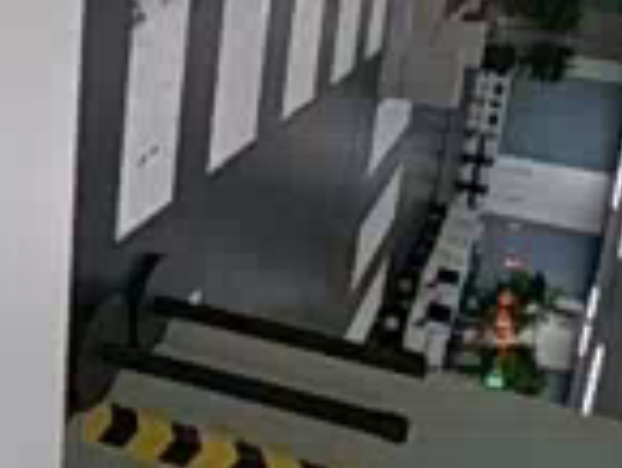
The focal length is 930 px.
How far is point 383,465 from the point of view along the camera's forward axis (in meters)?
2.691

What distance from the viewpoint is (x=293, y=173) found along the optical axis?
15.128 ft

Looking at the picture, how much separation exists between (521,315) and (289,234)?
6.493m

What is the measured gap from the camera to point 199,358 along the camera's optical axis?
315.0cm

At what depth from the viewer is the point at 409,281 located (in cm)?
1021.6

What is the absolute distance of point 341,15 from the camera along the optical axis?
4945mm

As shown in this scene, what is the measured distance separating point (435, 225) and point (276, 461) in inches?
424.26

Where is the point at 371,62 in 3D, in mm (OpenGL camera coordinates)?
(381, 1144, -6161)

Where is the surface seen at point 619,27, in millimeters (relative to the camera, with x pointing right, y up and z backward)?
(4440, 3025, -13825)

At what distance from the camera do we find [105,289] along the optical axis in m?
2.648

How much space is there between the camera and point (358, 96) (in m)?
5.960

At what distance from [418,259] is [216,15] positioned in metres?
8.265

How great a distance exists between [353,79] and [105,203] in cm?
342.1

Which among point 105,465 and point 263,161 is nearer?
point 105,465

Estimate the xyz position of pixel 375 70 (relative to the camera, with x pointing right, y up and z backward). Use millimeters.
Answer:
(422, 1123, -6374)

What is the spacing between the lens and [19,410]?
626mm

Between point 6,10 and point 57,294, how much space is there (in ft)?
0.735

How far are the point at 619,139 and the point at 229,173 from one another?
11.708m

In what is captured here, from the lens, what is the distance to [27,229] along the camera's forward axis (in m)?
0.578
